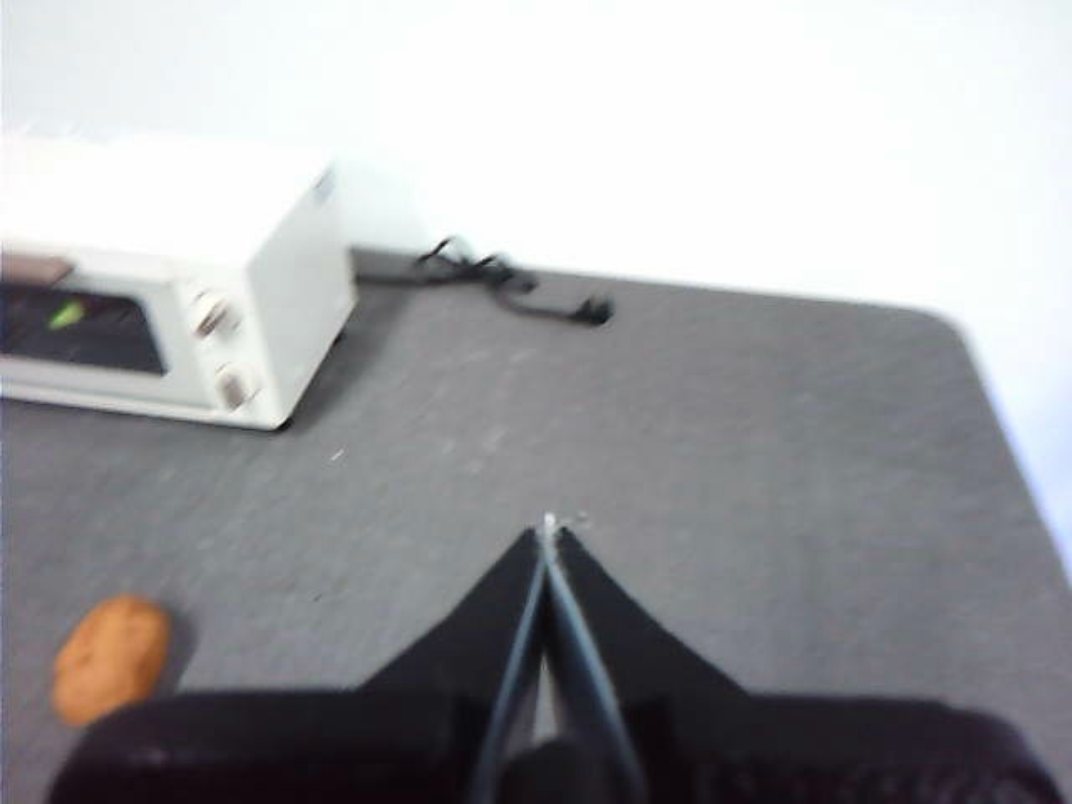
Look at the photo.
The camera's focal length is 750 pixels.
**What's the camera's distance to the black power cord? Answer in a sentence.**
The camera is separated from the black power cord by 0.951 m.

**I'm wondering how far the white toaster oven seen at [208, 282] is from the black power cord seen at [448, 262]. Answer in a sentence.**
As the crow flies, the black power cord seen at [448, 262] to the white toaster oven seen at [208, 282] is 0.392 m.

